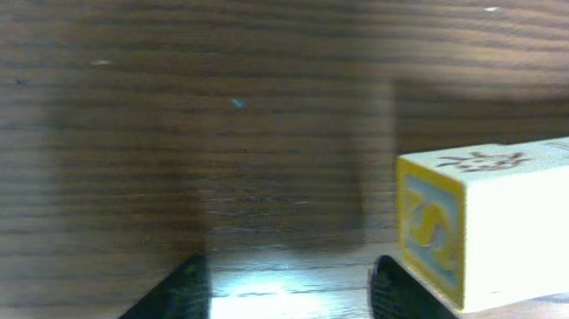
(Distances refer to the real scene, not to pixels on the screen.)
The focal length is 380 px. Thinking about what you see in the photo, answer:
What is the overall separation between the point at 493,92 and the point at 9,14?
122mm

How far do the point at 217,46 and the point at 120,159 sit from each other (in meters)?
0.04

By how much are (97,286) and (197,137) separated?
0.145 feet

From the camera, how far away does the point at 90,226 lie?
0.301ft

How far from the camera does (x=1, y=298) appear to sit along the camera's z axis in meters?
0.09

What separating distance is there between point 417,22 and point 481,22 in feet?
0.07

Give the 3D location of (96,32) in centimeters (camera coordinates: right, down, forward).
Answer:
(-4.2, -2.8, 8.4)

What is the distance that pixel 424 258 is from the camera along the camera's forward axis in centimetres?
9.4

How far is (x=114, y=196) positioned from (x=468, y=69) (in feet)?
0.33

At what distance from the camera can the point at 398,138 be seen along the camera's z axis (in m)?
0.10

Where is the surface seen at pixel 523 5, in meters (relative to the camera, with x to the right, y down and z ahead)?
(0.068, -0.044, 0.103)

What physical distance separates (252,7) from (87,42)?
0.125 ft

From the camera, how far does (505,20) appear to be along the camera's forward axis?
103 mm

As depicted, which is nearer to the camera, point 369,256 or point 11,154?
point 11,154

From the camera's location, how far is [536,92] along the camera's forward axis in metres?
0.11

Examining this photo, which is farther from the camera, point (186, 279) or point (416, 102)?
point (416, 102)

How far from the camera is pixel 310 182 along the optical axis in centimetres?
10.1

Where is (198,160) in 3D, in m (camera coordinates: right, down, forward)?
(-0.021, 0.000, 0.094)

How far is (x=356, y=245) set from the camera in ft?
0.35

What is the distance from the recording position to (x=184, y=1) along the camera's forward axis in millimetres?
86
